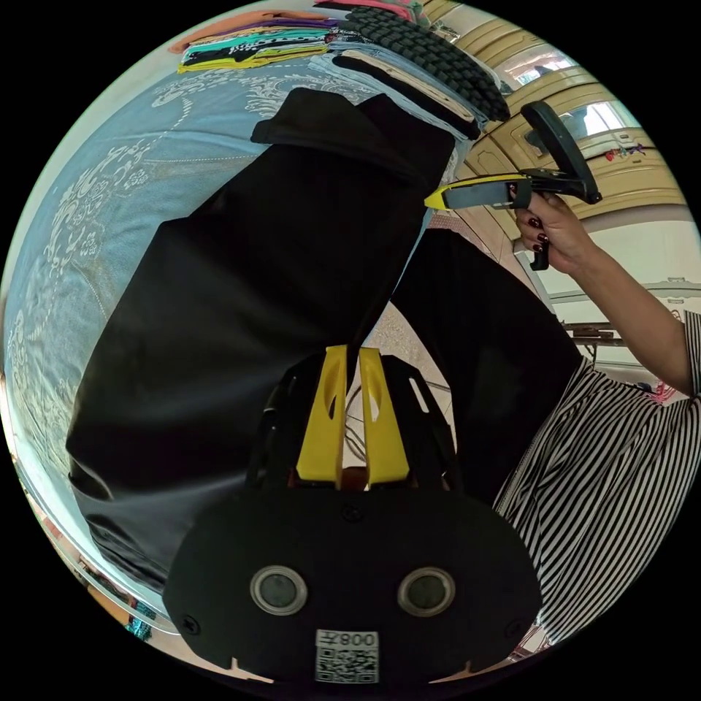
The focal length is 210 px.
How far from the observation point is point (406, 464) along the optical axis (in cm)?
6.5

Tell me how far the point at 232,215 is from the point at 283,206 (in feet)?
0.197

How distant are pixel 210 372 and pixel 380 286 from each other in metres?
0.209

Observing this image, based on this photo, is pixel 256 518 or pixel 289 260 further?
pixel 289 260

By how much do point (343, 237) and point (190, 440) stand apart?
0.288m

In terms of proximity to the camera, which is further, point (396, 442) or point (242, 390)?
point (242, 390)

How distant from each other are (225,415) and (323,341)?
5.18 inches

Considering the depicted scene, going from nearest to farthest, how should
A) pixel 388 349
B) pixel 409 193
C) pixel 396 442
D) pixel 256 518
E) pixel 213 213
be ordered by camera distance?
pixel 256 518, pixel 396 442, pixel 213 213, pixel 409 193, pixel 388 349

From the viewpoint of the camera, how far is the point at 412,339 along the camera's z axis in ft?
3.259

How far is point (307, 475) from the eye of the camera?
62 mm

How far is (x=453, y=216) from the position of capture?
104.0 centimetres

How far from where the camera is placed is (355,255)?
8.72 inches

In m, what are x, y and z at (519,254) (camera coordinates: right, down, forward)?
(1.363, -0.836, 1.223)

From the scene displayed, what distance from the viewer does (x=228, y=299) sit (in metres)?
0.183

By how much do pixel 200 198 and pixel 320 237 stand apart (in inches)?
6.75

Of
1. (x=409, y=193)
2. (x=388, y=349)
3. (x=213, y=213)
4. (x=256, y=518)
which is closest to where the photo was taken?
(x=256, y=518)

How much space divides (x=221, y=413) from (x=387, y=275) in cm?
24.3

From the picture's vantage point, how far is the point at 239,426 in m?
0.192

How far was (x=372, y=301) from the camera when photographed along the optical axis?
9.05 inches

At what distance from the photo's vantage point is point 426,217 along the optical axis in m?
0.246

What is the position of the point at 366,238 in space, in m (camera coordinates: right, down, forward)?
(0.017, -0.143, 0.225)

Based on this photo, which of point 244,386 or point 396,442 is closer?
point 396,442

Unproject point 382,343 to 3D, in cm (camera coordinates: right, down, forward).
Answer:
(13.8, -6.2, 93.1)
